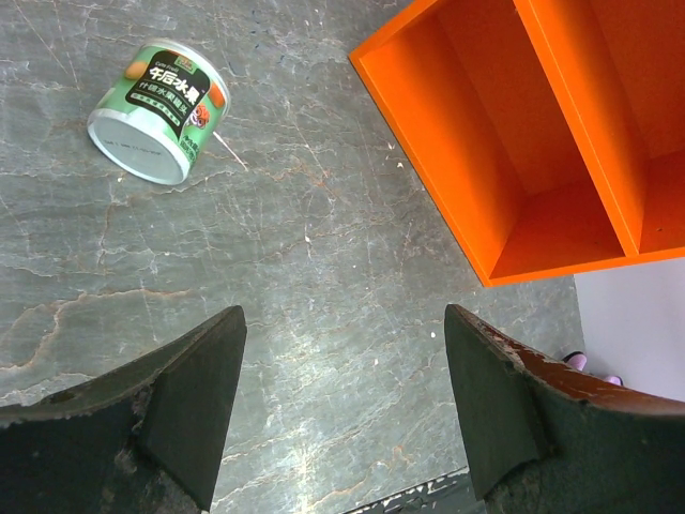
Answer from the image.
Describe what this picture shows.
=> A dark gripper is held over a grey marbled surface with a green-labelled can lying on it and an orange open compartment unit at the upper right.
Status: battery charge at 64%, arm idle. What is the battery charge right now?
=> The battery charge is at 64%.
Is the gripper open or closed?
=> It's open.
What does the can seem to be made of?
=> Metal, with a printed label.
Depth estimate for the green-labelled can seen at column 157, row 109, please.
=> It's roughly 24.4 cm from the lens.
